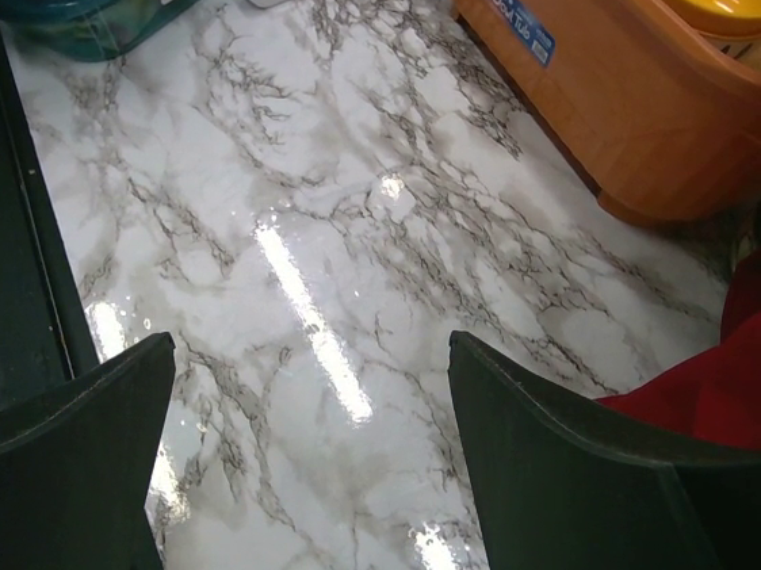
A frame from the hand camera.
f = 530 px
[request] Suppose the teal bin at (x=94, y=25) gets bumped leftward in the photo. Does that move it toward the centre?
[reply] no
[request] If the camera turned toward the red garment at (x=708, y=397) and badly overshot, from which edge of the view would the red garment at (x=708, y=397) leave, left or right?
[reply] left
